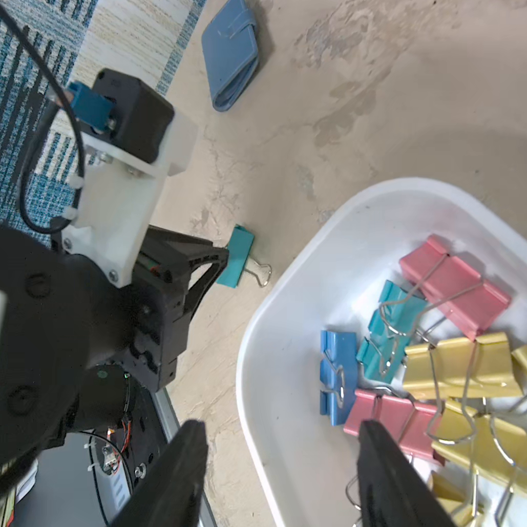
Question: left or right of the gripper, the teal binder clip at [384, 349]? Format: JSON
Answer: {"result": "right"}

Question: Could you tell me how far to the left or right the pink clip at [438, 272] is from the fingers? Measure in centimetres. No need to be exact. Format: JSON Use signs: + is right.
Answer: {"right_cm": 9}

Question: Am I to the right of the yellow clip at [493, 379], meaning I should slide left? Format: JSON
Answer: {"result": false}

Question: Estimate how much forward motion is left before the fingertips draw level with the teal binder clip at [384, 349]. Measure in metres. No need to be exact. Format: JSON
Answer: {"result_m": 0.09}

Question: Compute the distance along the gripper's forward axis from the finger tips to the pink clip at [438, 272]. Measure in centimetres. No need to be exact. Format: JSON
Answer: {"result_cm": 10}

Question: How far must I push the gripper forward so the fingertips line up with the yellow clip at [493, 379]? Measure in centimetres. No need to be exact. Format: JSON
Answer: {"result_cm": 6}

